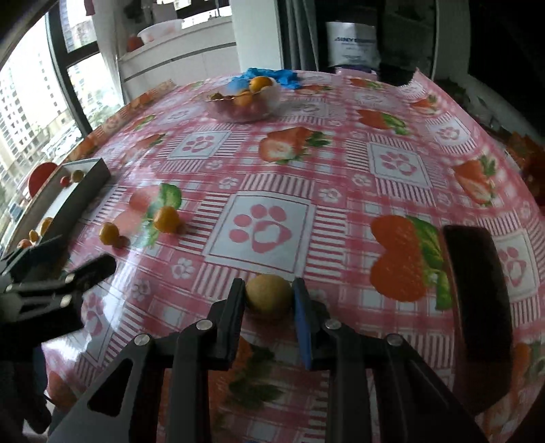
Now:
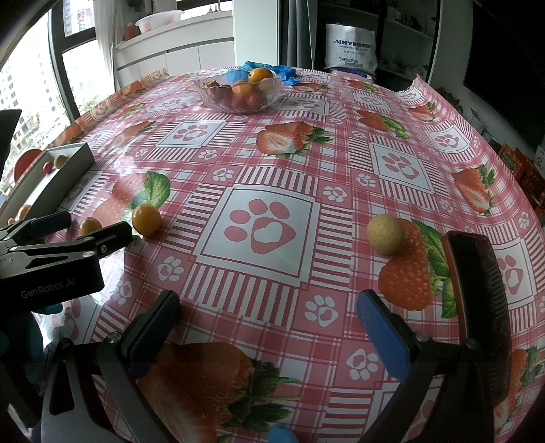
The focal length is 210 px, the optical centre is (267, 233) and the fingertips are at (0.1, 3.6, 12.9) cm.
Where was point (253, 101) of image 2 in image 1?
[255, 110]
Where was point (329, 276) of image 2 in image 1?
[322, 271]
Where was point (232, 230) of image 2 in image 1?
[235, 233]
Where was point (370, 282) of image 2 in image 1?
[361, 275]
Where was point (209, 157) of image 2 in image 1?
[216, 167]
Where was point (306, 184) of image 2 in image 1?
[303, 187]
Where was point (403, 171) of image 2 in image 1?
[400, 168]
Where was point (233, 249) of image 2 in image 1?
[237, 250]
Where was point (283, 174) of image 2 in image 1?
[282, 180]
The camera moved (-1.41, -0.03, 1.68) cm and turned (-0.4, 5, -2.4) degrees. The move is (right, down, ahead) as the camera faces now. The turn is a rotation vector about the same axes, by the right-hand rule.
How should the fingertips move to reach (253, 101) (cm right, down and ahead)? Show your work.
In image 1: (255, 110)
Lens distortion: large, but it has little effect on this depth
With the camera's turn undone = (255, 110) rotated by (0.4, -5, 2.4) degrees = (242, 106)
Disparity in x = 242 - 253 = -11 px
Pixels from centre = 242 - 267 = -25 px
Depth = (focal length × move right - pixels from centre × move ahead) / disparity = (210 × (-1.41) - (-25) × 1.68) / (-11) = (-296.1 - (-42)) / (-11) = -254.1 / (-11) = 23.1 cm
Right of the camera ≈ -1.7 cm
Down from the camera ≈ -16.9 cm
Offset = (right, down, depth) - fingertips = (-1.7, -16.9, 23.1) - (0.1, 3.6, 12.9) = (-1.8, -20.5, 10.2) cm
Between the fingers? no
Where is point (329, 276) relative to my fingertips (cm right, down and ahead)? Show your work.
In image 1: (322, 271)
Lens distortion: small
With the camera's turn undone = (322, 271) rotated by (0.4, -5, 2.4) degrees = (301, 271)
Disparity in x = 301 - 329 = -28 px
Pixels from centre = 301 - 267 = 34 px
Depth = (focal length × move right - pixels from centre × move ahead) / disparity = (210 × (-1.41) - 34 × 1.68) / (-28) = (-296.1 - 57.12) / (-28) = -353.22 / (-28) = 12.6 cm
Right of the camera ≈ 3.9 cm
Down from the camera ≈ 2.8 cm
Offset = (right, down, depth) - fingertips = (3.9, 2.8, 12.6) - (0.1, 3.6, 12.9) = (3.8, -0.8, -0.3) cm
Between the fingers? maybe
